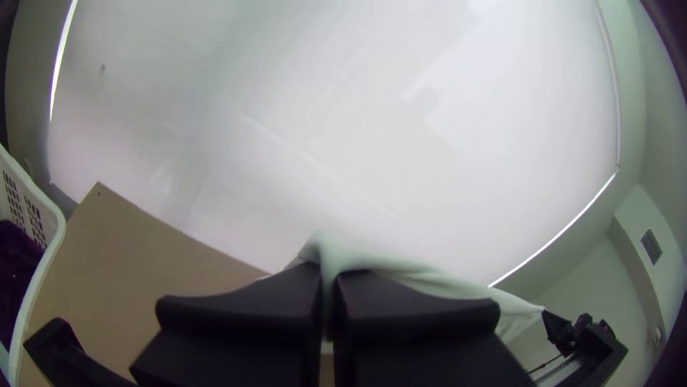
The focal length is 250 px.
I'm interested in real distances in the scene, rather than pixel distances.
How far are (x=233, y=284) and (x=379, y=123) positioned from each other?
44.2 centimetres

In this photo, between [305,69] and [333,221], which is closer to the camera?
[305,69]

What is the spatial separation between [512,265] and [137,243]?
1319mm

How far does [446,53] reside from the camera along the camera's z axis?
0.37m

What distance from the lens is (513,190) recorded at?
584 millimetres

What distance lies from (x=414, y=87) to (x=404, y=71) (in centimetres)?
3.7

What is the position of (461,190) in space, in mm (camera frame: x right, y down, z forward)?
(356, -19, 579)

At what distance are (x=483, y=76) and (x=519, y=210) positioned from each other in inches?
19.70

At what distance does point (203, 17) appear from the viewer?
0.31 meters

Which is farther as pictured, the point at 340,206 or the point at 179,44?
the point at 340,206

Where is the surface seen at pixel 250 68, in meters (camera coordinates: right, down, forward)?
(-0.134, -0.230, 0.381)

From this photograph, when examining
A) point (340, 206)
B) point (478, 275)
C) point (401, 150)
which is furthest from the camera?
point (478, 275)

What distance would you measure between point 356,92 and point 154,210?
0.60 metres

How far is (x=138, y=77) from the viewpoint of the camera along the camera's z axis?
35.7 centimetres

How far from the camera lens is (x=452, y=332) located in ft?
0.13

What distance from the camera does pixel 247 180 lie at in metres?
0.53

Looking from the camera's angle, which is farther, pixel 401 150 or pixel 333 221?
pixel 333 221

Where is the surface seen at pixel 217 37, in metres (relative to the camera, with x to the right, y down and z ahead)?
(-0.192, -0.282, 0.336)

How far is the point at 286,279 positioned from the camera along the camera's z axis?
7.2 cm

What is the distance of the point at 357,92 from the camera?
420 mm

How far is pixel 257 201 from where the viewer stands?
1.883 feet

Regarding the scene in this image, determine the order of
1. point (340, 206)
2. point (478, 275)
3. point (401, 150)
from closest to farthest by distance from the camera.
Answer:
1. point (401, 150)
2. point (340, 206)
3. point (478, 275)

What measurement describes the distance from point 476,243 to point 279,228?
653 millimetres
